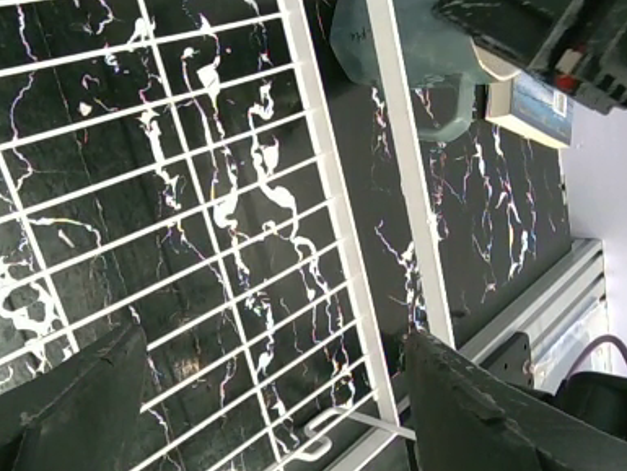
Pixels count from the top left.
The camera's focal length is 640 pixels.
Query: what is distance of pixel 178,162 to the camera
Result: 353 mm
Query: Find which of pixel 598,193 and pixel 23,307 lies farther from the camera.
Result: pixel 598,193
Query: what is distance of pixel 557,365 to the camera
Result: 716 mm
